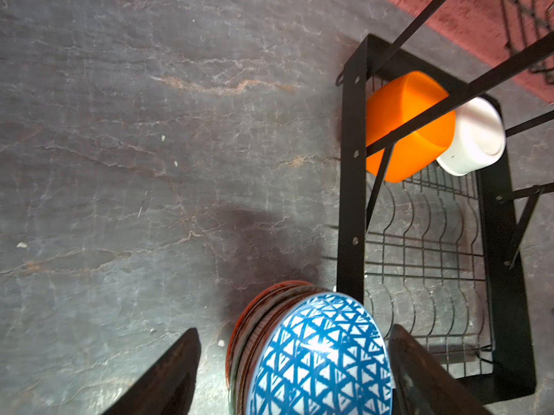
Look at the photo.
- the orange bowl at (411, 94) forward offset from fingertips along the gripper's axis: 21.9 cm
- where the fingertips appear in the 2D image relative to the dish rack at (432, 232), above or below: below
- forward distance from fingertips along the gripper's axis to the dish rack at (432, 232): 23.1 cm
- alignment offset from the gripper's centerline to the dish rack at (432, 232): 20.5 cm to the right, 10.2 cm down
